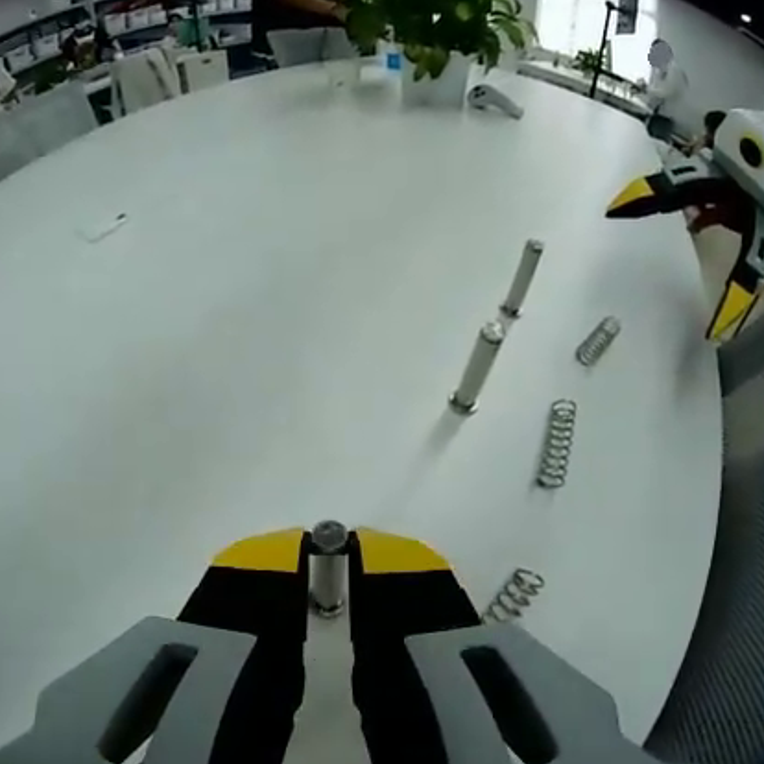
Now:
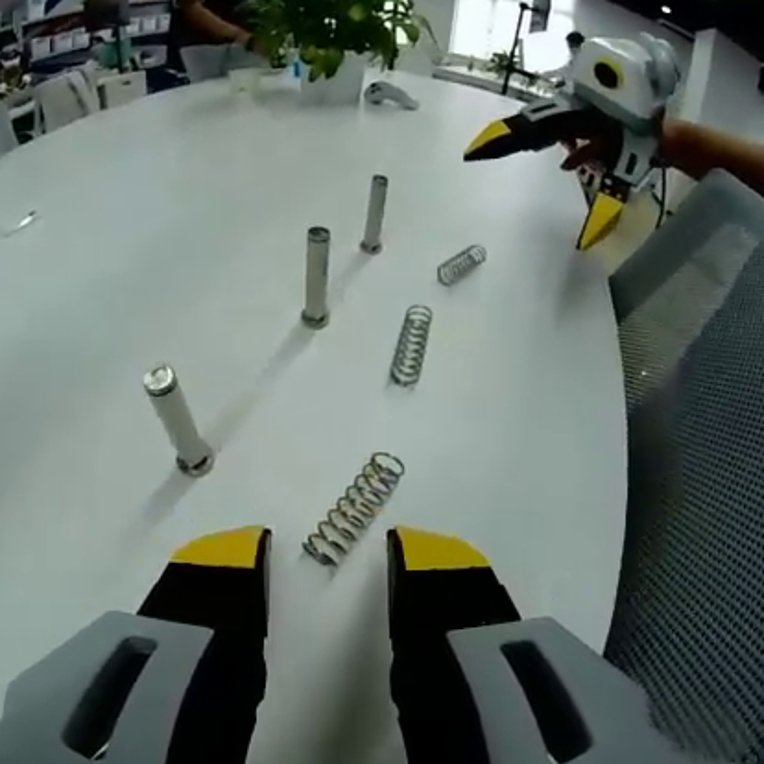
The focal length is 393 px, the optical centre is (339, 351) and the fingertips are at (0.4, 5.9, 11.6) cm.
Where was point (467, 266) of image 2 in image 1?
[604, 343]
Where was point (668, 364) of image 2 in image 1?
[757, 456]
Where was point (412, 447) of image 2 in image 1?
[550, 559]
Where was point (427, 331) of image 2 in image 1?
[571, 429]
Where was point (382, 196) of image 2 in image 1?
[533, 264]
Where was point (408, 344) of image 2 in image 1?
[554, 444]
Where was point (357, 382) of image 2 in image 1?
[501, 484]
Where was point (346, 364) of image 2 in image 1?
[491, 460]
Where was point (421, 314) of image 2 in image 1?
[567, 410]
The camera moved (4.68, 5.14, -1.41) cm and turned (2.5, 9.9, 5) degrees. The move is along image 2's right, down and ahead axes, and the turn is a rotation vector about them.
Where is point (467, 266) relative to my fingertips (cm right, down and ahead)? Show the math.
Match in image 1: (604, 343)
Lens distortion: large, but it mostly cancels out here
With the camera's turn undone = (604, 343) rotated by (-2.5, -9.9, -5) degrees = (514, 342)
Shift in y = 342 - 266 = 76 px
Pixels from centre = 342 - 351 = -9 px
Depth = (focal length * move down - pixels from centre * move ahead) / shift = (393 * 5.14 - (-9) * (-1.41)) / 76 = (2020.02 - 12.69) / 76 = 2007.33 / 76 = 26.4 cm
Right of the camera ~ 9.2 cm
Down from the camera ~ -6.0 cm
Offset = (right, down, depth) - fingertips = (9.2, -6.0, 26.4) - (0.4, 5.9, 11.6) = (8.8, -11.9, 14.8) cm
Would the fingertips close on that exact spot? no
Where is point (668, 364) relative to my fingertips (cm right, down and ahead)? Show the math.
Match in image 1: (757, 456)
Lens distortion: too large to triangulate
Estimated depth ~ 20.7 cm
Right of the camera ~ 23.6 cm
Down from the camera ~ 0.9 cm
Offset = (right, down, depth) - fingertips = (23.6, 0.9, 20.7) - (0.4, 5.9, 11.6) = (23.2, -5.0, 9.1) cm
Would the fingertips close on that exact spot? no
